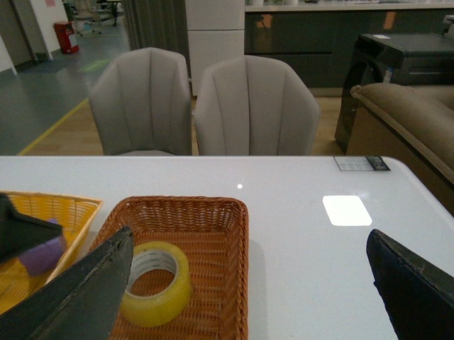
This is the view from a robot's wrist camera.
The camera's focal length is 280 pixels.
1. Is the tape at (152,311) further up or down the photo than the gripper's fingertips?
down
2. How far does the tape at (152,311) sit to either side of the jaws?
left 10.7 cm
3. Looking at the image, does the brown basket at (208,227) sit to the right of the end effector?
nope
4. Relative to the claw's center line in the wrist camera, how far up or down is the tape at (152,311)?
down 27.1 cm
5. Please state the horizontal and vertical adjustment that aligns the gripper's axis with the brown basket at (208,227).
left 4.4 cm, then down 28.5 cm
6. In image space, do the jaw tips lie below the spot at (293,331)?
nope
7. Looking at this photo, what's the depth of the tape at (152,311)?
36.7 cm
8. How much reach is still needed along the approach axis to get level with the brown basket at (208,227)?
33.5 cm
